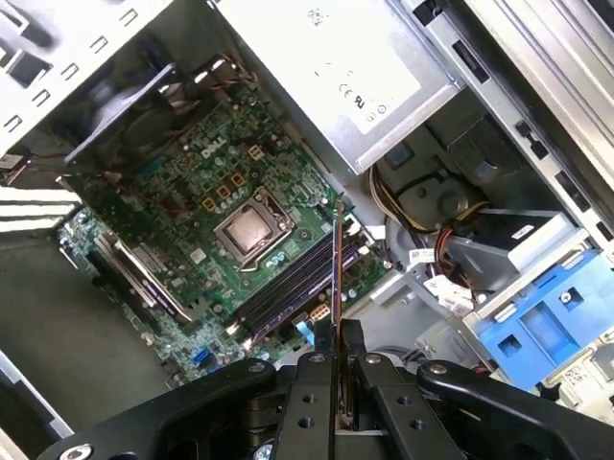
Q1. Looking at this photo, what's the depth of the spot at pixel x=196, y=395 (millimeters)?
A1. 96 millimeters.

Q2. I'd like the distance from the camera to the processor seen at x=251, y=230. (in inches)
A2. 14.5 inches.

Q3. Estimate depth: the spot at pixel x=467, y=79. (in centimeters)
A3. 20.8 centimeters.

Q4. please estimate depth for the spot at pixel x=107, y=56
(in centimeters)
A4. 20.7 centimeters.

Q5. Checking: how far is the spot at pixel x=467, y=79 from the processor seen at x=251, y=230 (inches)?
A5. 9.0 inches.

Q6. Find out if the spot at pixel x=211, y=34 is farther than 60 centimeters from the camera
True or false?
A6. False.

